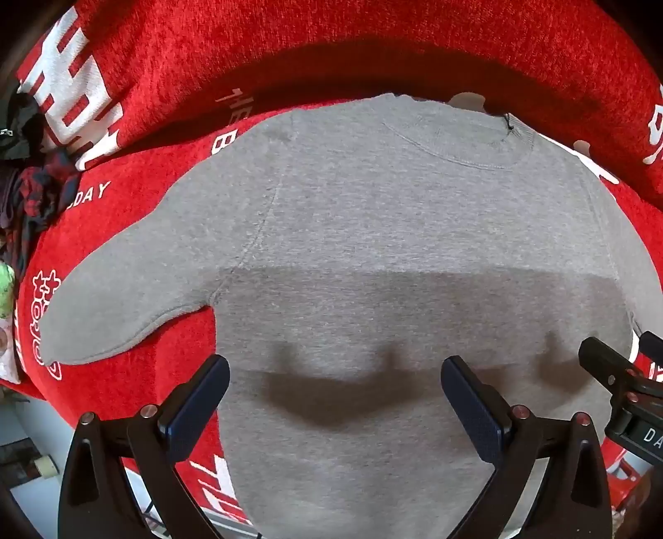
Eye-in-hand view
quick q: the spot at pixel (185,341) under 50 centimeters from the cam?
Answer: yep
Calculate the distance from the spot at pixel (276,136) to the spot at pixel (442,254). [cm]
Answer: I get 17.4 centimeters.
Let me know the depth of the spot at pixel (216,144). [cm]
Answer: Estimated at 23.4 centimeters.
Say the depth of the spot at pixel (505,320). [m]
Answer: It's 0.158 meters away.
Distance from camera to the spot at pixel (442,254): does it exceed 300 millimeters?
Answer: nope
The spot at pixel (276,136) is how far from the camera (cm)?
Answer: I'd say 20.2 centimeters.
